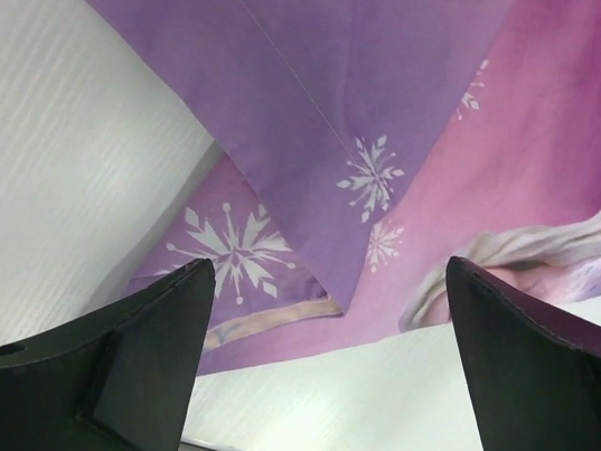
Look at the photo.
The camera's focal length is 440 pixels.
> Could you estimate how far point (x=402, y=233) is from the camera? Tell me briefly.
From the lens, point (x=402, y=233) is about 24.8 cm away.
> Could you estimate how far point (x=269, y=363) is from the camera? Tell me briefly.
From the lens, point (x=269, y=363) is about 27.2 cm away.
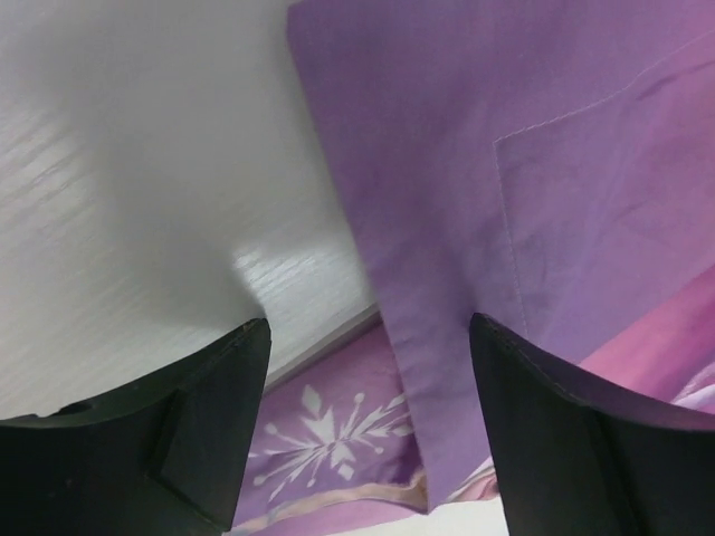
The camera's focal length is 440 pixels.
> Could you estimate how far point (x=123, y=338) is from the camera? Tell me briefly.
From the lens, point (x=123, y=338) is about 13.2 cm away.
> Could you estimate how far point (x=32, y=144) is from the camera? Tell me briefly.
From the lens, point (x=32, y=144) is about 9.8 cm away.
